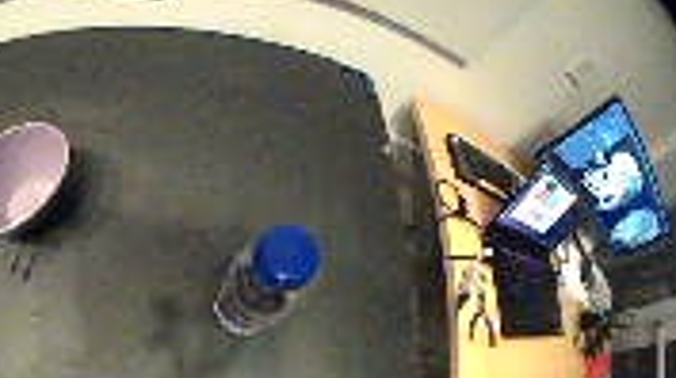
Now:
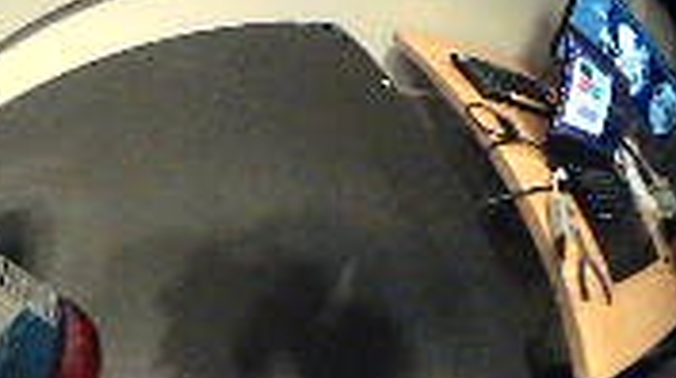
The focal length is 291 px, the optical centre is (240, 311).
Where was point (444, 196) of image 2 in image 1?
[393, 244]
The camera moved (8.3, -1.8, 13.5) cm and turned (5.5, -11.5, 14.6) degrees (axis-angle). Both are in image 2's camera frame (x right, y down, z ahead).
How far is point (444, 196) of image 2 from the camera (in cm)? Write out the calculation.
Same point in image 1: (393, 244)
Lens distortion: too large to triangulate
Estimated depth: about 25.3 cm
